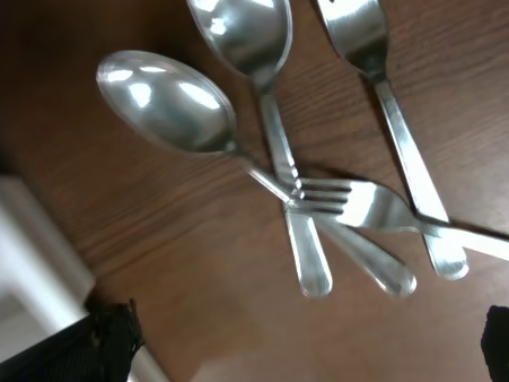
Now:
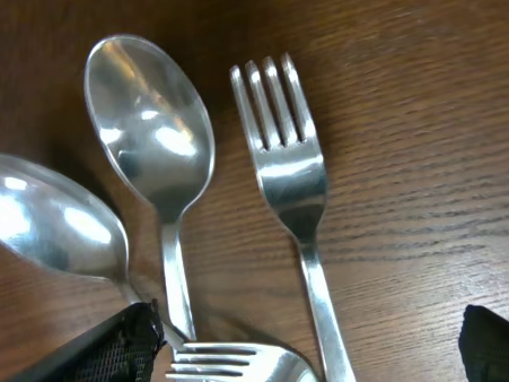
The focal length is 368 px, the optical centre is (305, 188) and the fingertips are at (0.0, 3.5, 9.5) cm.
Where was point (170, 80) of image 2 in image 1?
out of view
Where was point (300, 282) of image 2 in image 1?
[379, 121]
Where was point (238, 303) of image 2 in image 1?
[330, 152]
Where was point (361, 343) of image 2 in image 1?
[440, 166]
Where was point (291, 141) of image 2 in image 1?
out of view
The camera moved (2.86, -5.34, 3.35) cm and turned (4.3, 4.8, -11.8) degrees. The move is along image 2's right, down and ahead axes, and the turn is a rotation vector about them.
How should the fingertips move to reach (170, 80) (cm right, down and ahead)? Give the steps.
In image 1: out of view, so can't triangulate
Estimated depth ≈ 12.0 cm
Right of the camera = (x - centre x) × depth / focal length = (170 - 305) × 12.0 / 368 = -4.4 cm
Down from the camera = (y - centre y) × depth / focal length = (80 - 188) × 12.0 / 368 = -3.5 cm
Offset = (right, down, depth) - fingertips = (-4.4, -3.5, 12.0) - (0.0, 3.5, 9.5) = (-4.4, -7.0, 2.5) cm
Would the fingertips close on that exact spot? no
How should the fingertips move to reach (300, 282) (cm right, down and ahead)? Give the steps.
In image 1: (379, 121)
Lens distortion: small
Without the rotation = (379, 121) rotated by (-4.3, -4.8, 11.8) degrees = (356, 163)
Shift in y = 163 - 282 = -119 px
Pixels from centre = 163 - 188 = -25 px
Depth = (focal length × move down - pixels from centre × move ahead) / shift = (368 × (-5.34) - (-25) × 3.35) / (-119) = (-1965.12 - (-83.75)) / (-119) = -1881.37 / (-119) = 15.8 cm
Right of the camera = (x - centre x) × depth / focal length = (300 - 305) × 15.8 / 368 = -0.2 cm
Down from the camera = (y - centre y) × depth / focal length = (282 - 188) × 15.8 / 368 = 4.0 cm
Offset = (right, down, depth) - fingertips = (-0.2, 4.0, 15.8) - (0.0, 3.5, 9.5) = (-0.2, 0.5, 6.3) cm
Would the fingertips close on that exact spot? no
